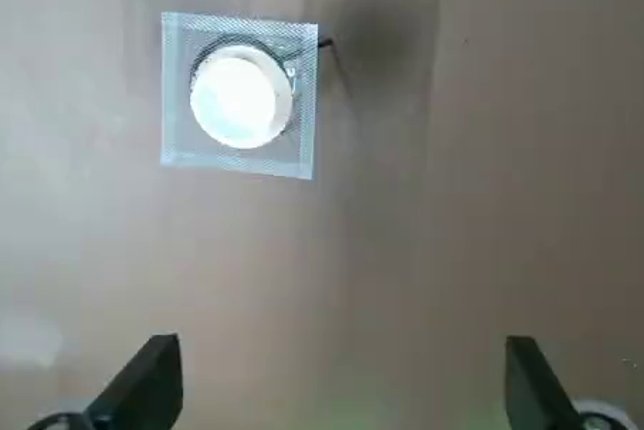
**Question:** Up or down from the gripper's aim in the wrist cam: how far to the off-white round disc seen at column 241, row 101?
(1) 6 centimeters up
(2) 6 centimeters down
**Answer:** 1

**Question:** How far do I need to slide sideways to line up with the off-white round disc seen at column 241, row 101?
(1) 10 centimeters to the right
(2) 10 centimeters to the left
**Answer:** 2

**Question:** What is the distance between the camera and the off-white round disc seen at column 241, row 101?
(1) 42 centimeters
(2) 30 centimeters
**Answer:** 1

